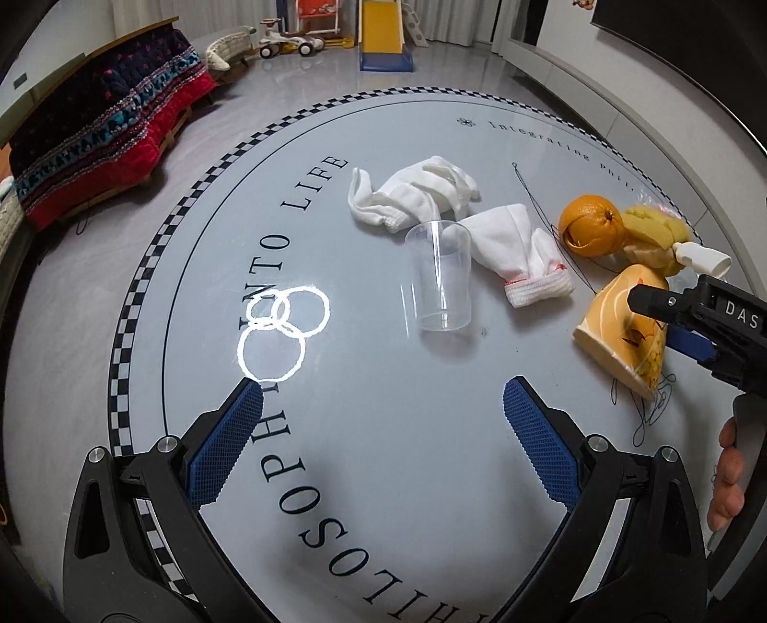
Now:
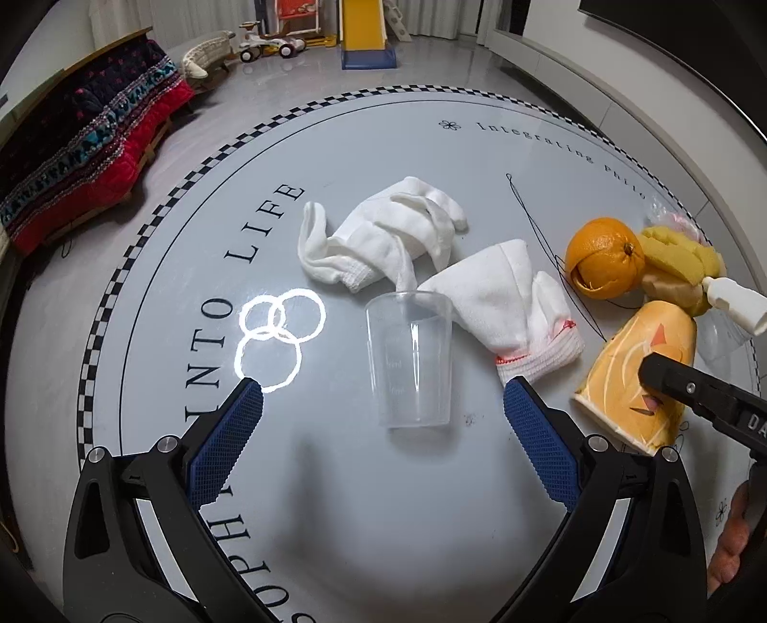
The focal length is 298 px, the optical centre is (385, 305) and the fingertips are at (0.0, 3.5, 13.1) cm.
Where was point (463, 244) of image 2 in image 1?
[477, 207]
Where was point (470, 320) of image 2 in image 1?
[484, 250]
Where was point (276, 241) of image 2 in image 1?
[326, 198]
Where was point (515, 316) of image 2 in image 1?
[518, 252]
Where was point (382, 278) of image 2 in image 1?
[416, 223]
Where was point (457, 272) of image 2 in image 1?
[473, 219]
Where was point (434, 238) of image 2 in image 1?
[456, 196]
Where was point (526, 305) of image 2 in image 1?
[526, 248]
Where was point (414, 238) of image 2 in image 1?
[441, 195]
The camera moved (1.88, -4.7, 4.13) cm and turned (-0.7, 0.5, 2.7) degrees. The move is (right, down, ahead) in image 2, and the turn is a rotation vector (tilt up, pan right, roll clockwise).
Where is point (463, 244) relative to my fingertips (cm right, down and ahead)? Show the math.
Same point in image 1: (477, 207)
Lens distortion: too large to triangulate
Depth: about 19.6 cm
Right of the camera: about 5.3 cm
Down from the camera: about -4.2 cm
Offset = (right, down, depth) - fingertips = (5.3, -4.2, 19.6) - (0.0, 3.5, 13.1) = (5.3, -7.7, 6.5) cm
Between the fingers? no
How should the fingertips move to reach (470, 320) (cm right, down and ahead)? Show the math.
Same point in image 1: (484, 250)
Lens distortion: small
Without the rotation = (484, 250) rotated by (0.7, -0.5, -2.7) degrees = (479, 242)
Parallax in y = 242 - 320 = -78 px
Pixels from centre = 242 - 305 = -63 px
Depth = (focal length * move down - pixels from centre * move ahead) / parallax = (298 * (-4.7) - (-63) * 4.13) / (-78) = (-1400.6 - (-260.19)) / (-78) = -1140.41 / (-78) = 14.6 cm
Right of the camera: about 4.3 cm
Down from the camera: about 0.8 cm
Offset = (right, down, depth) - fingertips = (4.3, 0.8, 14.6) - (0.0, 3.5, 13.1) = (4.3, -2.7, 1.5) cm
Between the fingers? no
